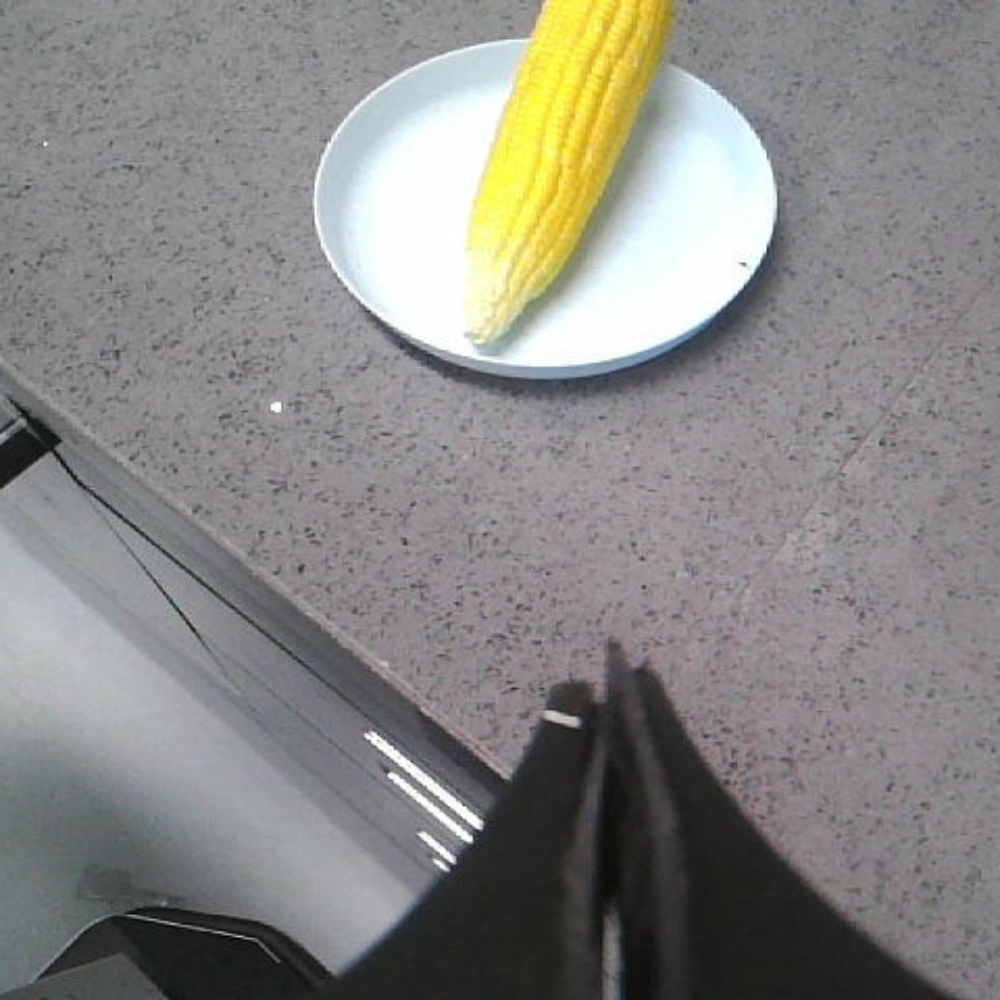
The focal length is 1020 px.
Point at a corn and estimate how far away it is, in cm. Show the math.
Pixel: (594, 51)
Endpoints: (495, 142), (604, 183)
Span in pixels = √((604 − 495)² + (183 − 142)²) = 116 px
Actual span ≈ 4.4 cm
Depth = focal length × actual span ÷ span in pixels = 1020 × 4.4 ÷ 116 = 38.7 cm
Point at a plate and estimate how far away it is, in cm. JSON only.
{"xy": [678, 230], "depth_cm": 42.4}
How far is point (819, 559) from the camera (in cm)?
35.0
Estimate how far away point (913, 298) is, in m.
0.41
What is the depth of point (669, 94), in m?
0.45
